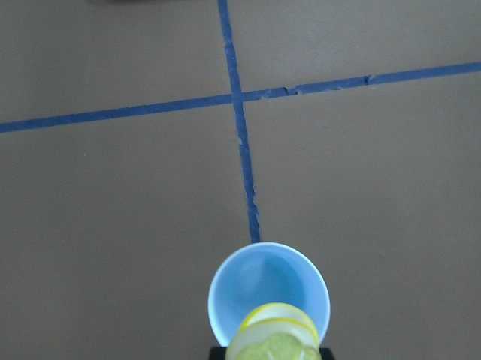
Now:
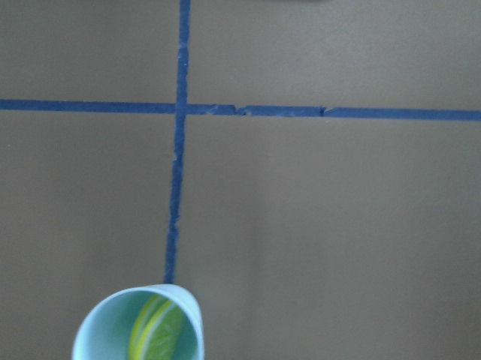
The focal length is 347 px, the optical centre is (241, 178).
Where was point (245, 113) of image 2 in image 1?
[296, 92]
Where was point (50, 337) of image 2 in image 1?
[153, 326]
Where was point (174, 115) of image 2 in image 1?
[232, 104]
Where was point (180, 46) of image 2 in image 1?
[226, 42]
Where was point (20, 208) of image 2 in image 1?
[105, 210]
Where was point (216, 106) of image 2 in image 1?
[269, 90]
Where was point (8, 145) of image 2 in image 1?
[84, 155]
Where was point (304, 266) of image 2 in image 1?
[380, 221]
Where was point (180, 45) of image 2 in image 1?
[226, 42]
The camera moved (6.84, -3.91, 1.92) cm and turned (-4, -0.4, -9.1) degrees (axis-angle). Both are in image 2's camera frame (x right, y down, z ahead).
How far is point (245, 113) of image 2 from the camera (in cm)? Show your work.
In image 1: (296, 92)
Lens distortion: small
Corrected for the turn = (296, 92) rotated by (4, 0.4, 9.1) degrees = (315, 76)
Parallax in x = 315 - 245 = 70 px
Pixels from centre = 315 - 241 = 74 px
Depth = (focal length × move right - pixels from centre × move ahead) / parallax = (347 × 6.84 - 74 × 1.92) / 70 = (2373.48 - 142.08) / 70 = 2231.4 / 70 = 31.9 cm
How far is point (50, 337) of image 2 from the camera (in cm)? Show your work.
In image 1: (153, 326)
Lens distortion: small
Corrected for the turn = (153, 326) rotated by (4, 0.4, 9.1) degrees = (138, 283)
Parallax in x = 138 - 50 = 88 px
Pixels from centre = 138 - 241 = -103 px
Depth = (focal length × move right - pixels from centre × move ahead) / parallax = (347 × 6.84 - (-103) × 1.92) / 88 = (2373.48 - (-197.76)) / 88 = 2571.24 / 88 = 29.2 cm
